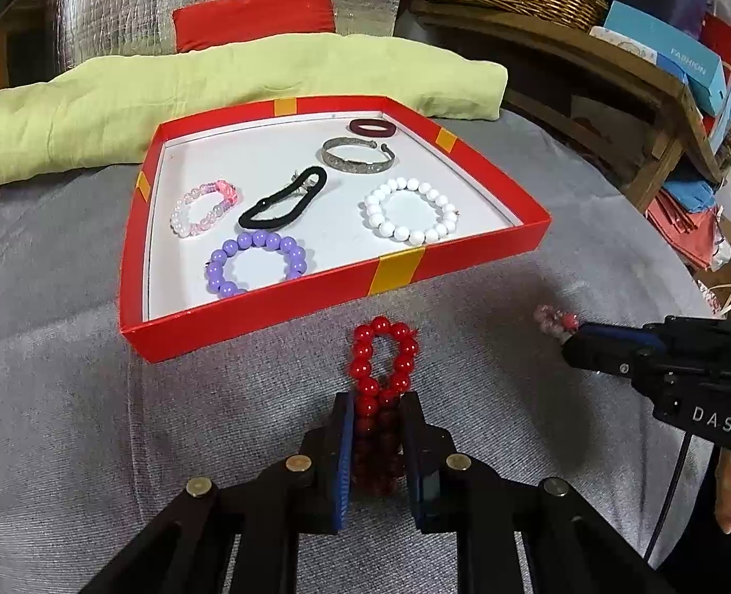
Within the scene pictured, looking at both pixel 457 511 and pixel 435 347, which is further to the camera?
pixel 435 347

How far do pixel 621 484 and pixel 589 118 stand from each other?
0.893 meters

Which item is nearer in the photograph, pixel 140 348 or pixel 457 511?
pixel 457 511

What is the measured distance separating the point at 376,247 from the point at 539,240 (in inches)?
4.79

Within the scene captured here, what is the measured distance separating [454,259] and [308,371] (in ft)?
0.329

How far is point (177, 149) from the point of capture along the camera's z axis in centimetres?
26.0

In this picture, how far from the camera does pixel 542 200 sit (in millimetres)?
284

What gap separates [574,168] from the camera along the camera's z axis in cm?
39.4

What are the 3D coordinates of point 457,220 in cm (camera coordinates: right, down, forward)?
(6.5, -5.5, 21.9)

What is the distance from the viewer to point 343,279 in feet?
0.482

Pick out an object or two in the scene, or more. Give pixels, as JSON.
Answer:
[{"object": "shiny red round-bead bracelet", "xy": [383, 358]}, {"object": "silver bangle", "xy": [357, 156]}, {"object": "purple bead bracelet", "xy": [255, 263]}, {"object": "white bead bracelet", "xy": [409, 210]}, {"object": "black hair tie", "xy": [284, 203]}]

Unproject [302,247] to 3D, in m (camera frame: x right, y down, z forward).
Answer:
(-0.035, -0.028, 0.176)

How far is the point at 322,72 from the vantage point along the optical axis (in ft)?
1.096

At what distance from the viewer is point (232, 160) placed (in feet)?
0.808

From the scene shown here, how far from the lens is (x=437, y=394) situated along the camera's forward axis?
13.5cm

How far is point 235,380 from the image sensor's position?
0.130 m

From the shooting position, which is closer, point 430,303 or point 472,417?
point 472,417

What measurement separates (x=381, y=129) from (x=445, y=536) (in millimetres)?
353
